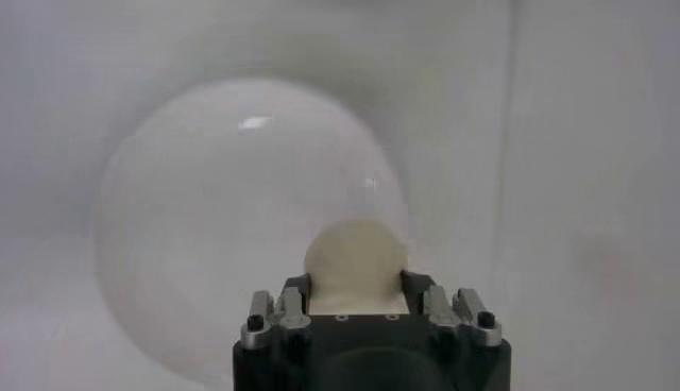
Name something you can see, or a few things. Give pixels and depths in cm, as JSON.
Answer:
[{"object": "plate", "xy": [214, 224], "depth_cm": 35.8}]

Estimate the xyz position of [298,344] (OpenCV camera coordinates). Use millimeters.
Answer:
(-19, 59, 145)

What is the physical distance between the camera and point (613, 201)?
1.855ft

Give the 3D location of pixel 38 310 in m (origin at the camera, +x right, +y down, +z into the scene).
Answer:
(-0.272, 0.097, 0.310)

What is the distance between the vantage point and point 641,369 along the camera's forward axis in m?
0.601

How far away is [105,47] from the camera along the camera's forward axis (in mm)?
324

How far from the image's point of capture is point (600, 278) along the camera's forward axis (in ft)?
1.834

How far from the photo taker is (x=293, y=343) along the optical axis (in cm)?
14.5

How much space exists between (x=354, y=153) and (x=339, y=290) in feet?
0.663

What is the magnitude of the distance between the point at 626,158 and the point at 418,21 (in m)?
0.425

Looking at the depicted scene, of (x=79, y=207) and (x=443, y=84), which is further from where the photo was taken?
(x=443, y=84)

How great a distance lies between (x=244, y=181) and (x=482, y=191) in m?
0.317

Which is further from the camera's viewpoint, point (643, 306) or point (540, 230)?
point (643, 306)

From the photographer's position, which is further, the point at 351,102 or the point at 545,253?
the point at 545,253

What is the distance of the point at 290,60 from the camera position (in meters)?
0.385

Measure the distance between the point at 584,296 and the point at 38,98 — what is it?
2.412 feet

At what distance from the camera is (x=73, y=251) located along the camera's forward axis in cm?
31.9

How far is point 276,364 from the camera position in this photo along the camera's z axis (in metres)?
0.134
